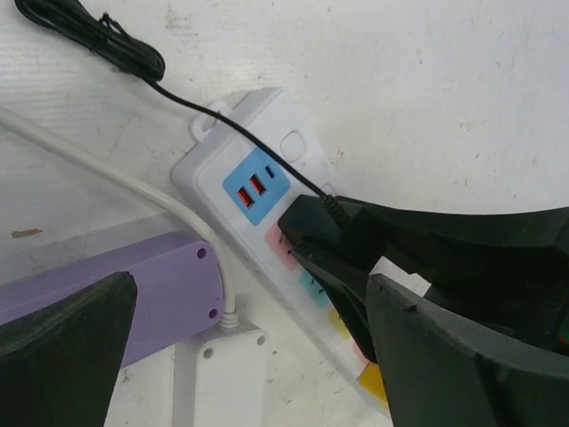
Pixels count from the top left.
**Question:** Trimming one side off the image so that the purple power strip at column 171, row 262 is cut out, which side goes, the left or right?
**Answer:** left

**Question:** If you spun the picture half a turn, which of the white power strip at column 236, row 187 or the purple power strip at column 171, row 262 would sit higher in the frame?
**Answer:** the purple power strip

